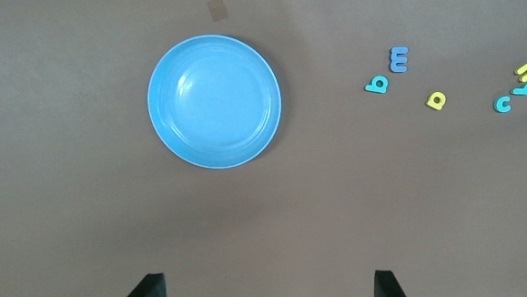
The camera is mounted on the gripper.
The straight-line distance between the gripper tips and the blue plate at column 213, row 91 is 41.4 centimeters.
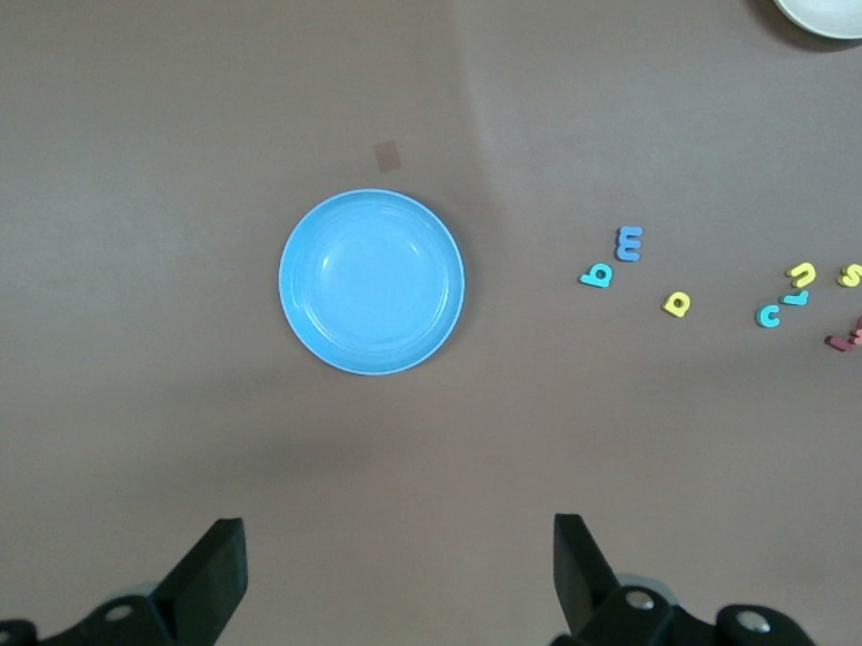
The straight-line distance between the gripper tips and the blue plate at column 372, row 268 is 43.1 centimeters.
